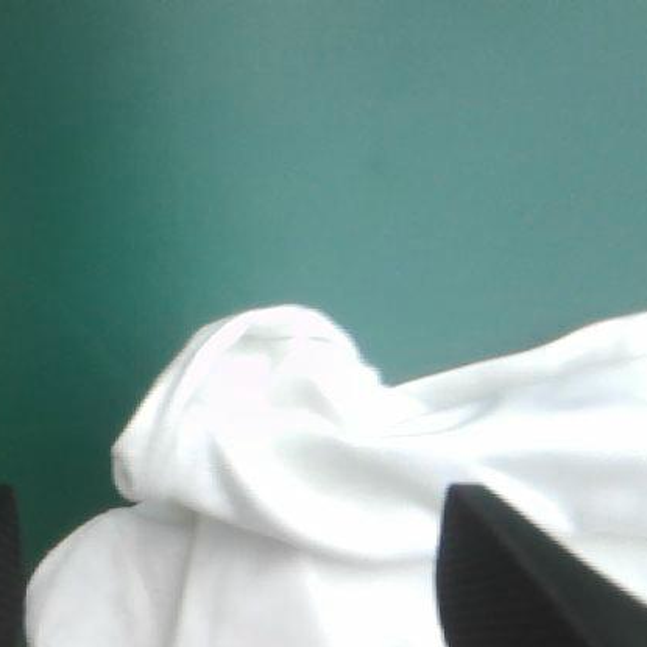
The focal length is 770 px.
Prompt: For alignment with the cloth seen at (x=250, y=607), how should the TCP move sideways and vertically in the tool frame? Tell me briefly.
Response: Translate 0.6 centimeters to the right and 8.8 centimeters down.

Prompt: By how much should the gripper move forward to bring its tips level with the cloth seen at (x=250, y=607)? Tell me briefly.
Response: 8.8 centimeters forward.

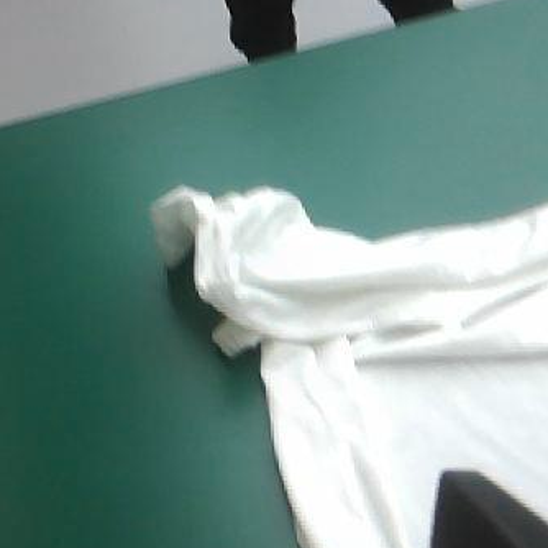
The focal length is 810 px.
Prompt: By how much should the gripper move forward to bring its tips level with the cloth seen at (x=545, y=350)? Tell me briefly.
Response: 37.0 centimeters forward.

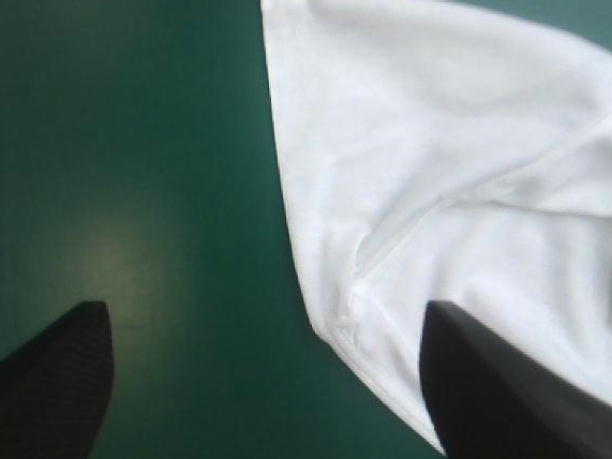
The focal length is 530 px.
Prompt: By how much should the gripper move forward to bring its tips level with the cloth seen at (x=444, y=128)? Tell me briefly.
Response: 16.5 centimeters forward.

